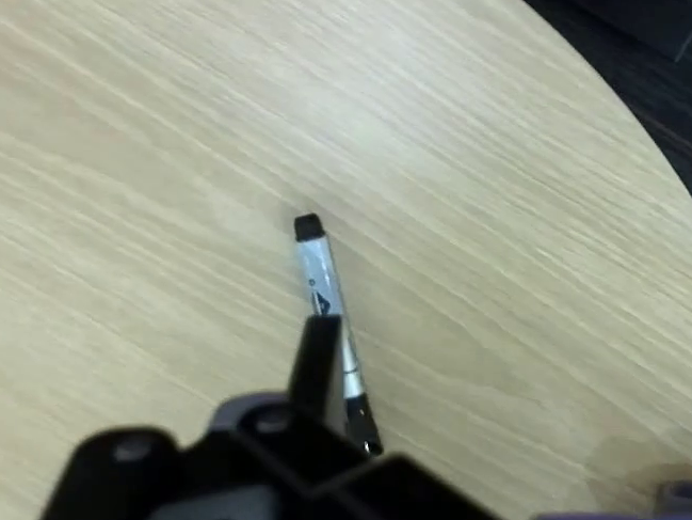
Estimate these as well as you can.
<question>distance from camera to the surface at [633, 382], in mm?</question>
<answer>Close to 416 millimeters.</answer>
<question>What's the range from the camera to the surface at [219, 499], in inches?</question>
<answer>Close to 4.4 inches.</answer>
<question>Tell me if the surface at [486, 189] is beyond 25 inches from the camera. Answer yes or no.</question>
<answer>No.</answer>
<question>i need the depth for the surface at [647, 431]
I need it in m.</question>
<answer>0.419 meters, roughly.</answer>
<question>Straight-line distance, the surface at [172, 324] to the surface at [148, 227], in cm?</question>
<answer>Roughly 5.3 centimeters in a straight line.</answer>
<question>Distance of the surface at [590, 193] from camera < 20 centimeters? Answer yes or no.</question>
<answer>No.</answer>
